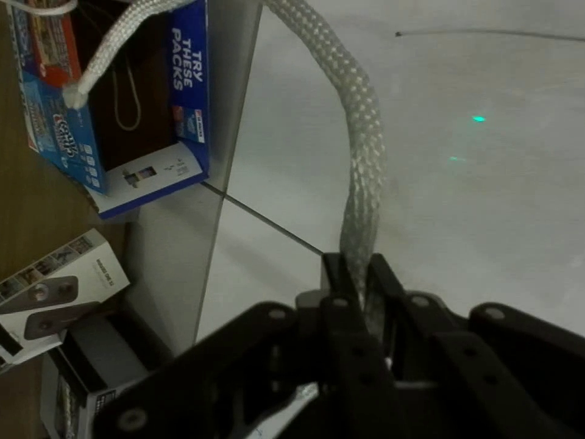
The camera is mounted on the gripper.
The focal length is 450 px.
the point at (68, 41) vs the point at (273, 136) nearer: The point at (68, 41).
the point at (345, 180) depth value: 51.1 cm.
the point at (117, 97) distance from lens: 70.9 cm.
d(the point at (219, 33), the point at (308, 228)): 30.7 cm.
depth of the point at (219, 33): 62.8 cm.
